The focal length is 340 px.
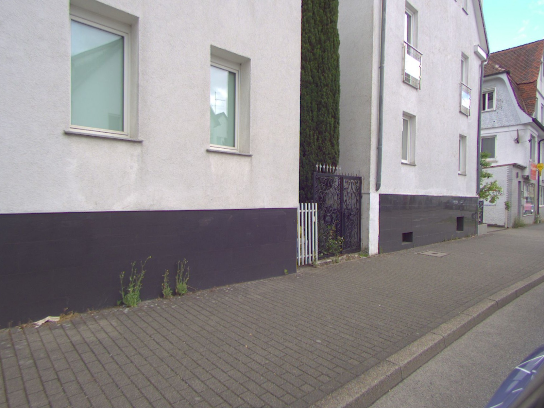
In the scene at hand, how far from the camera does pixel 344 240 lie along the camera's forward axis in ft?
25.6

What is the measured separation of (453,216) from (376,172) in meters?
5.33

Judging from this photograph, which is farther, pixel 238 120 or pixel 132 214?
pixel 238 120

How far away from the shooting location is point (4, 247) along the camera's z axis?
124 inches

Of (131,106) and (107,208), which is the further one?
(131,106)

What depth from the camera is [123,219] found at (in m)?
4.00

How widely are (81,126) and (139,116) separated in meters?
0.68

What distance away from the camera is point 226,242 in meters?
5.07

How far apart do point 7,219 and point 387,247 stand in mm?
7964

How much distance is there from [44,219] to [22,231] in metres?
0.22

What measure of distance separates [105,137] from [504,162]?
79.3 ft

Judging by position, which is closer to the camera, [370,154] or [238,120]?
[238,120]

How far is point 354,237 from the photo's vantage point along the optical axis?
8.55m

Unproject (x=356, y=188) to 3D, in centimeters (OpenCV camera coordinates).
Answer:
(211, -36, 853)

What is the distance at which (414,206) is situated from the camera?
9879 millimetres

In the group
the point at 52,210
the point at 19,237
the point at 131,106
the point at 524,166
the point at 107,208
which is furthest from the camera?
the point at 524,166

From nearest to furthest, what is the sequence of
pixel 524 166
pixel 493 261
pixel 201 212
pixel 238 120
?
1. pixel 201 212
2. pixel 238 120
3. pixel 493 261
4. pixel 524 166

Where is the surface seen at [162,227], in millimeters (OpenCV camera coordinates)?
(-1426, 296, 4325)

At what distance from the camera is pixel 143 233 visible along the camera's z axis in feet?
13.7

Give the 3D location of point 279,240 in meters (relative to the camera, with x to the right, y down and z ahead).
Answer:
(0.14, 0.61, 5.89)

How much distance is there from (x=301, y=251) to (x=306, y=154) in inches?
83.5

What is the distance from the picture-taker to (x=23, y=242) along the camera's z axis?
326cm

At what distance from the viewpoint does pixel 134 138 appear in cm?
403
